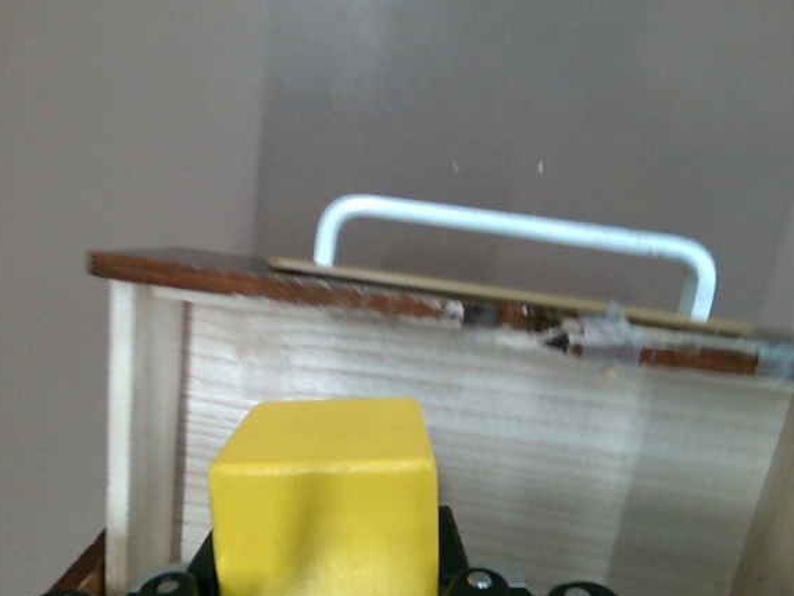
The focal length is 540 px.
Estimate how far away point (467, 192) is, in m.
0.356
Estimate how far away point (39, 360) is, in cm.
40.5
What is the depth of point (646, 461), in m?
0.268
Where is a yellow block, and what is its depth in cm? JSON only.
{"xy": [324, 530], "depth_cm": 11.5}
